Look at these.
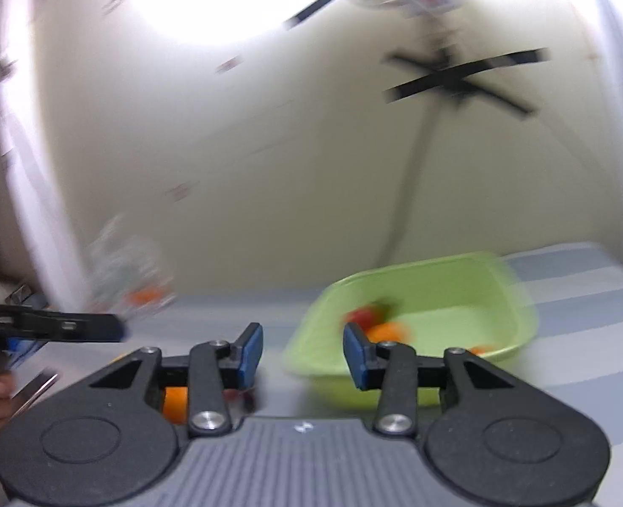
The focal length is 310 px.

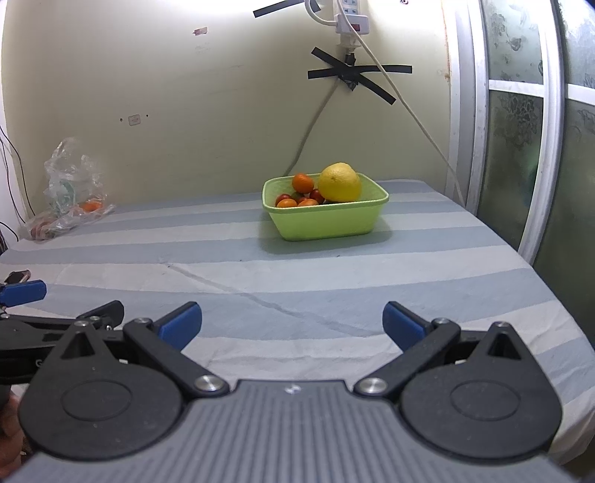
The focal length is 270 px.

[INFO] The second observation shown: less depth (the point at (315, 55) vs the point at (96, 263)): The point at (96, 263).
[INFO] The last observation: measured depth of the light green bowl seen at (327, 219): 352 millimetres.
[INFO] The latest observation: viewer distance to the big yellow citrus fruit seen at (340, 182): 374 millimetres.
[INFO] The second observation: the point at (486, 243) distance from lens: 320 millimetres.
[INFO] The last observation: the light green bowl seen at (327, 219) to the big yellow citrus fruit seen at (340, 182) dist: 62 millimetres.
